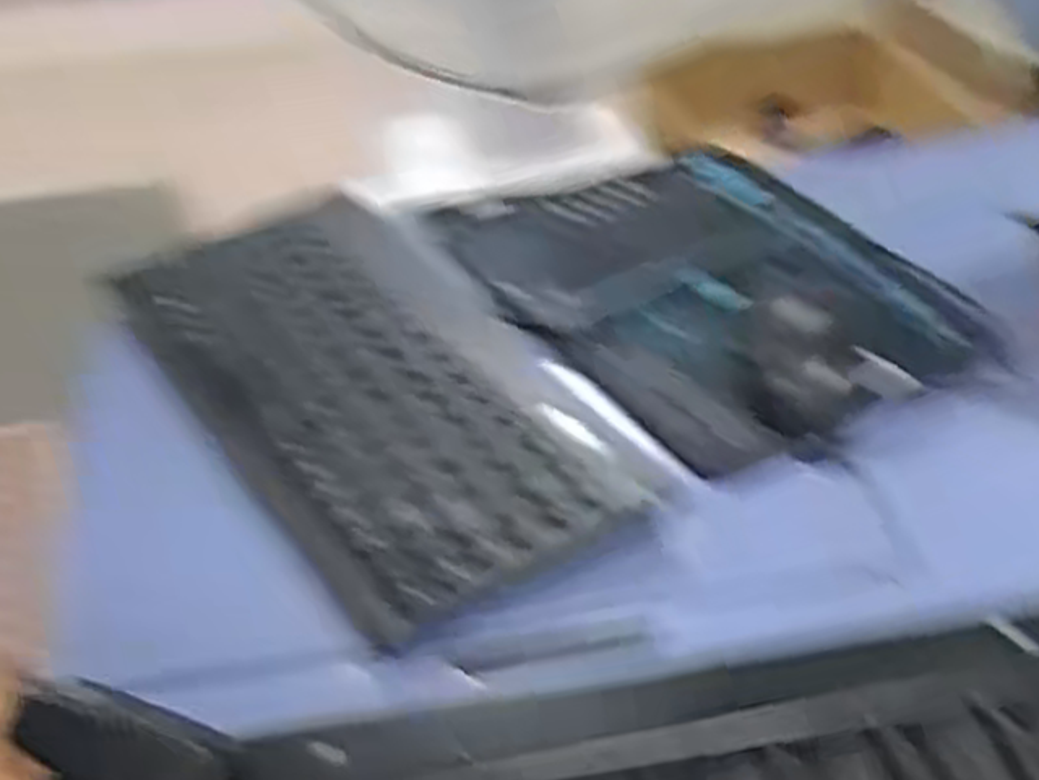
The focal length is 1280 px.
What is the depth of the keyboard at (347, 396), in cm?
60.3
